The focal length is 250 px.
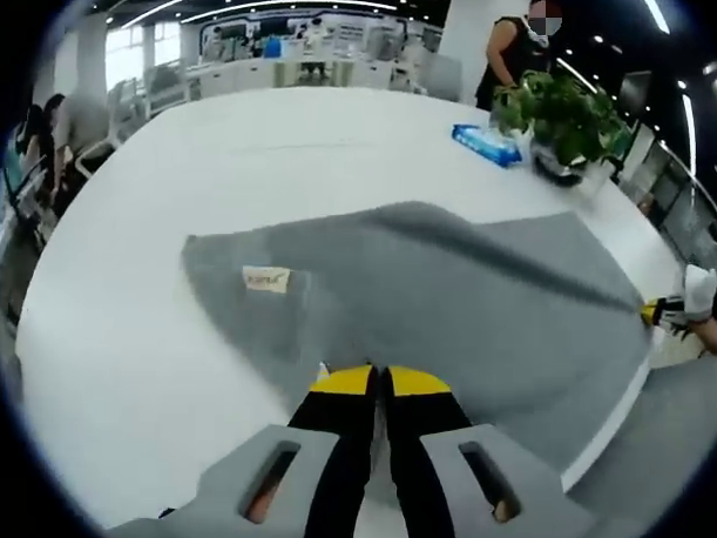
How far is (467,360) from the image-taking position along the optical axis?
0.182m

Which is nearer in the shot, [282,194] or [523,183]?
[282,194]

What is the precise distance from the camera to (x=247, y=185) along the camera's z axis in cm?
31.0

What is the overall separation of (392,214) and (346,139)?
0.853 feet

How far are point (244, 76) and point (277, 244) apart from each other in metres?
2.483

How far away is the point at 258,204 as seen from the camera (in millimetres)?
284

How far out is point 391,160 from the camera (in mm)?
390

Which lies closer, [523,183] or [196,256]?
[196,256]

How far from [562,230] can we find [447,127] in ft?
1.397

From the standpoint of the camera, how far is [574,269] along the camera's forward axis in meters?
0.273

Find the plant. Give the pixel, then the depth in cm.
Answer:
(565,113), 33.8 cm

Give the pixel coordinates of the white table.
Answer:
(142, 318)

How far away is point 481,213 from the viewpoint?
32.6 centimetres

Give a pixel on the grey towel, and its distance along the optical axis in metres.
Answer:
[459, 295], 0.223 metres

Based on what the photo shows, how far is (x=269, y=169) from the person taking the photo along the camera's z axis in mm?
339

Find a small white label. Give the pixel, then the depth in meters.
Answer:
[266,278], 0.214 meters

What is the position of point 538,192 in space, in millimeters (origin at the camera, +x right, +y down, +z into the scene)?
(385, -165, 418)

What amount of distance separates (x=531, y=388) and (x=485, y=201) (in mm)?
286

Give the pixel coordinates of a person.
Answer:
(513, 48)

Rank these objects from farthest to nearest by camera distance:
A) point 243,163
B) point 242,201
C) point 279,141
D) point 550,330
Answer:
1. point 279,141
2. point 243,163
3. point 242,201
4. point 550,330

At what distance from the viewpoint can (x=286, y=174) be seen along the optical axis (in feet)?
1.090

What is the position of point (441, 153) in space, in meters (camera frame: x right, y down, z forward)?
(0.165, -0.232, 0.443)
